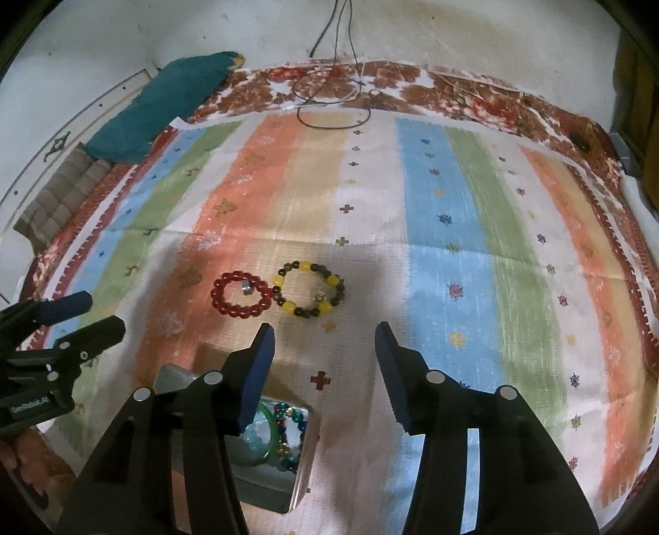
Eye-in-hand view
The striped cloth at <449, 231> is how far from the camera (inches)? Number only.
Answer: 12.4
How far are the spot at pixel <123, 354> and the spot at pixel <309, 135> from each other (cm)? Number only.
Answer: 50.6
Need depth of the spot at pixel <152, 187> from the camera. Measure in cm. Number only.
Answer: 43.9
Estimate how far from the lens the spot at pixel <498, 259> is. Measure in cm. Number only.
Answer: 28.6
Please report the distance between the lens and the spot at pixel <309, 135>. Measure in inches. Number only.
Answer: 18.5
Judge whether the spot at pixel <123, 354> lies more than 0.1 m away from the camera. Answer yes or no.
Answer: Yes
